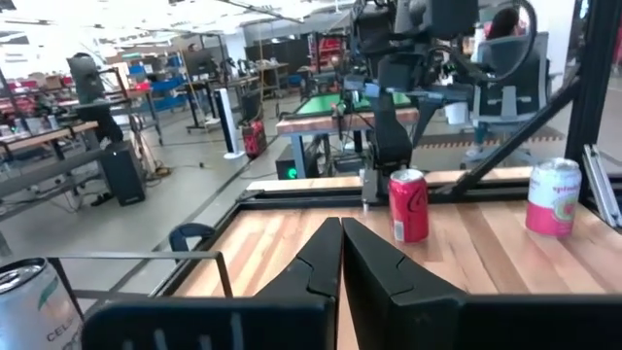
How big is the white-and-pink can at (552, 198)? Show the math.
Actual size ≈ 12.9 cm
Opposite edges: (547, 235), (558, 158)
Apparent size = √((558 − 547)² + (235 − 158)²) = 78 px
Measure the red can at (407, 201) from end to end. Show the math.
Actual size ≈ 13.0 cm
Opposite edges: (407, 169), (409, 242)
Apparent size = √((409 − 407)² + (242 − 169)²) = 73 px
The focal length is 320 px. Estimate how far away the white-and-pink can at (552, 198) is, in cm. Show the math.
Depth = focal length × actual size / apparent size = 320 × 12.9 / 78 = 52.9 cm
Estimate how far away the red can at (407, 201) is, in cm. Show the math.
Depth = focal length × actual size / apparent size = 320 × 13.0 / 73 = 57.0 cm
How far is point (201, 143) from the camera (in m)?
5.338
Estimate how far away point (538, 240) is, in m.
0.523
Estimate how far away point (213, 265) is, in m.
0.587
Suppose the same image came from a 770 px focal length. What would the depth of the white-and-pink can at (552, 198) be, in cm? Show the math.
Depth = focal length × actual size / apparent size = 770 × 12.9 / 78 = 127.3 cm
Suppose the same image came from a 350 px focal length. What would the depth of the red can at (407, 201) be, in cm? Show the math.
Depth = focal length × actual size / apparent size = 350 × 13.0 / 73 = 62.3 cm
